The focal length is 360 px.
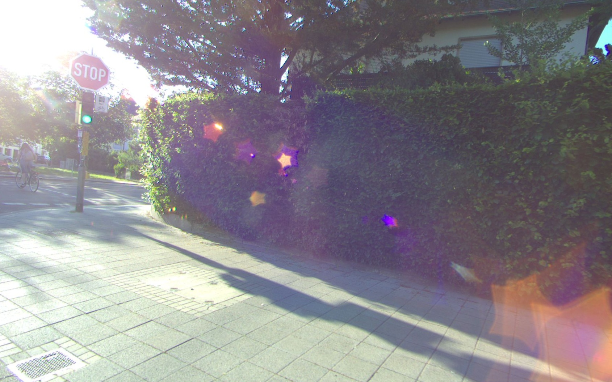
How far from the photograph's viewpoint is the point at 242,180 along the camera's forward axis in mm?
7082

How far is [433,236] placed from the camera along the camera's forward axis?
203 inches

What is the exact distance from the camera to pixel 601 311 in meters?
4.14

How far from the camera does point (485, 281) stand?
483cm

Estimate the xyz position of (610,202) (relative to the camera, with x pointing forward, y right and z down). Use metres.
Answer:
(4.04, 3.57, 0.13)

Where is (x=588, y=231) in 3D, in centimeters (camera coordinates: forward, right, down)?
(420, 344, 47)

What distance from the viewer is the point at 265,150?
6.72 meters

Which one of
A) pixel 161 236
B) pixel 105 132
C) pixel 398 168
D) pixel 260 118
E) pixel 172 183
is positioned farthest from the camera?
pixel 105 132

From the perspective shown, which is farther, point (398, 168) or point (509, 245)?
point (398, 168)

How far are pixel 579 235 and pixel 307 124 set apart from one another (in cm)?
418

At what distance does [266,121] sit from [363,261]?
3026 millimetres

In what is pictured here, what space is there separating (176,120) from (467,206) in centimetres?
609

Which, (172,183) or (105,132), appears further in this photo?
(105,132)

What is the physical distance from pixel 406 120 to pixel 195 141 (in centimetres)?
439

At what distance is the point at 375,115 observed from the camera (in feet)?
18.2

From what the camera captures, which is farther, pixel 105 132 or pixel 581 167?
pixel 105 132

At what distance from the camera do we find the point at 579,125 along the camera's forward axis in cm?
415

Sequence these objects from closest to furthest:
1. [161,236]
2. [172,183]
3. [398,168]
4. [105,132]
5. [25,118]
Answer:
1. [398,168]
2. [161,236]
3. [172,183]
4. [25,118]
5. [105,132]

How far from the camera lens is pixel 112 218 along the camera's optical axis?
30.1 feet

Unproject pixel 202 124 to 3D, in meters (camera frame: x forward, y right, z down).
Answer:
(7.42, -2.11, -1.31)

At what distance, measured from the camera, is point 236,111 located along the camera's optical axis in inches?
276

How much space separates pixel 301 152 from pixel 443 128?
2721 millimetres

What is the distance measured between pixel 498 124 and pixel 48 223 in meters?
8.92
